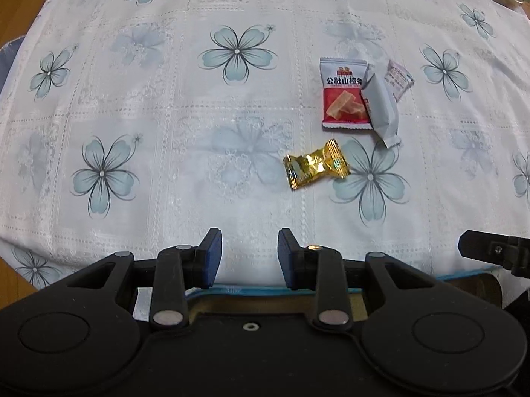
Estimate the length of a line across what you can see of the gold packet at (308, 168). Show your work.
Physical size ≈ 5.1 cm
Endpoints: (287, 176), (343, 156)
Size in the image = √((343 - 287)² + (176 - 156)²) = 59 px
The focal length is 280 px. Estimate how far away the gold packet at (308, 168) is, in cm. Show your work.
Depth = focal length × physical size / size in the image = 280 × 5.1 / 59 = 24.2 cm
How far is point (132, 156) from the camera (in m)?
0.25
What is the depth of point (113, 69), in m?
0.28
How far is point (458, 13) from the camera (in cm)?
30.1
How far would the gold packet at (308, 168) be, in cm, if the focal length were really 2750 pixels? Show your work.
Depth = focal length × physical size / size in the image = 2750 × 5.1 / 59 = 237.7 cm
